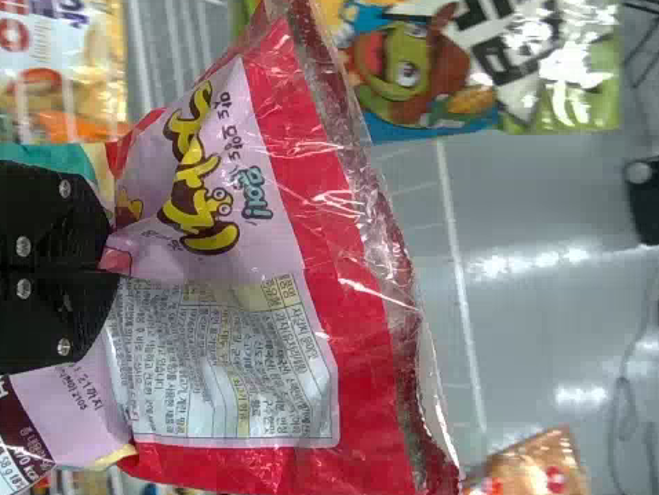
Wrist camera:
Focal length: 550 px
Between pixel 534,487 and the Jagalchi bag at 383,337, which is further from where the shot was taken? Pixel 534,487 is deeper.
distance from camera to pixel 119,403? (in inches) Its depth is about 6.8 inches.
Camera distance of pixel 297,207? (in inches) I'd estimate 6.0 inches.
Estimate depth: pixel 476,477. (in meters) It's 0.303 meters away.
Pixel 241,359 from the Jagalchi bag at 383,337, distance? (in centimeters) About 4.4 centimeters.
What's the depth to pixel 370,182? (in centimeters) It's about 15.6 centimeters away.
